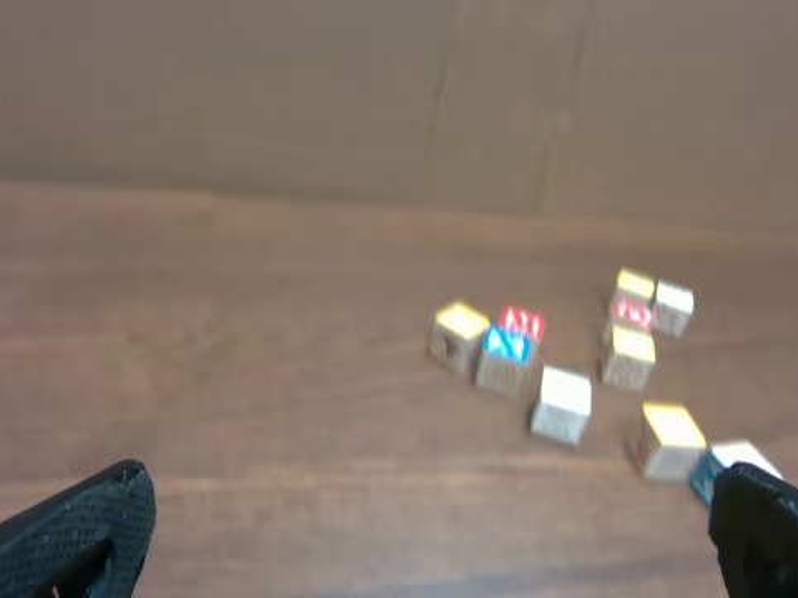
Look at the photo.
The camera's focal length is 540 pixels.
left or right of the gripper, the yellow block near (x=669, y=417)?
right

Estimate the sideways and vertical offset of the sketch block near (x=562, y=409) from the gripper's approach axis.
right 84 millimeters / down 133 millimeters

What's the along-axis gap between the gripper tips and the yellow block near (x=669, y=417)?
194 millimeters

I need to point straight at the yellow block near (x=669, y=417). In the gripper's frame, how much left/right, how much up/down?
right 149 millimeters / down 138 millimeters

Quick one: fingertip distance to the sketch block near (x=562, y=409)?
251 millimeters

